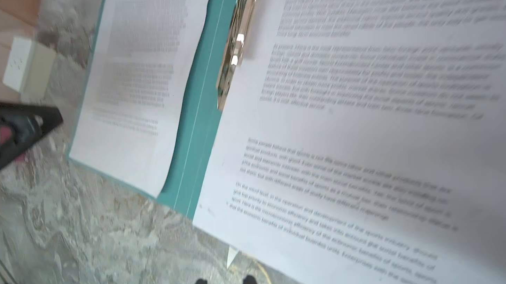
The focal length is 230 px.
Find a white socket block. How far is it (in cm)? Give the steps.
Pixel: (30, 56)
Endpoints: (7, 63), (50, 74)
Apparent size = √((50 - 7)² + (74 - 63)²) = 44 px
Actual size ≈ 8.0 cm
Depth = focal length × actual size / apparent size = 230 × 8.0 / 44 = 41.8 cm
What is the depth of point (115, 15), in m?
0.341
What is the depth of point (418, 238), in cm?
14.7
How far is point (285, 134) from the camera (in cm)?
19.6
